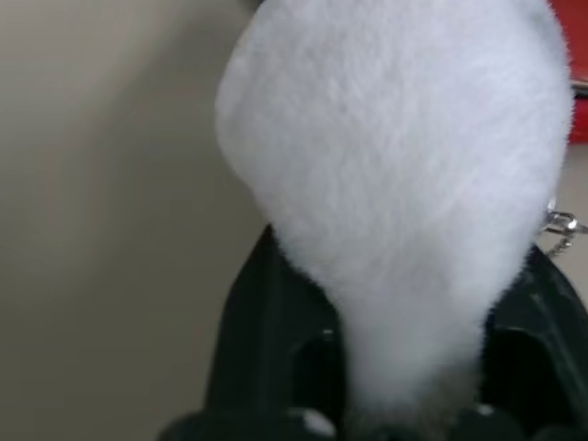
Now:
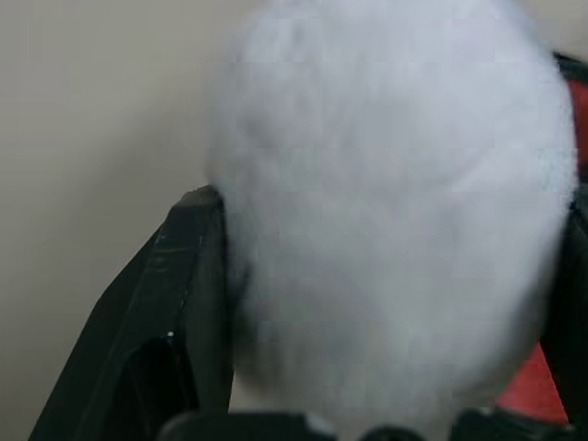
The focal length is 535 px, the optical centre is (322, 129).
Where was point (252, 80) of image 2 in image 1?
moved
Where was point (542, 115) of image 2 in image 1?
moved
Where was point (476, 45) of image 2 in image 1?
moved
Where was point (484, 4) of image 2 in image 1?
moved
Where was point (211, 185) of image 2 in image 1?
on the gripper
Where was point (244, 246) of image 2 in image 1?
moved
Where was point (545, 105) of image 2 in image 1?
moved
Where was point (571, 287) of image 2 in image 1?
on the gripper
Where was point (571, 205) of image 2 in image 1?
on the gripper
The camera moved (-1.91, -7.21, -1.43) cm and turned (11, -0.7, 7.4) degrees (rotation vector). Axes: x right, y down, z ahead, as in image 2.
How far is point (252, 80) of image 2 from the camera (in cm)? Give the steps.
Same point in image 1: it moved, so can't triangulate
Depth by eye ~ 7.5 cm
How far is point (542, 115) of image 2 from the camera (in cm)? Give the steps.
Same point in image 1: it moved, so can't triangulate
Depth by eye ~ 7.5 cm
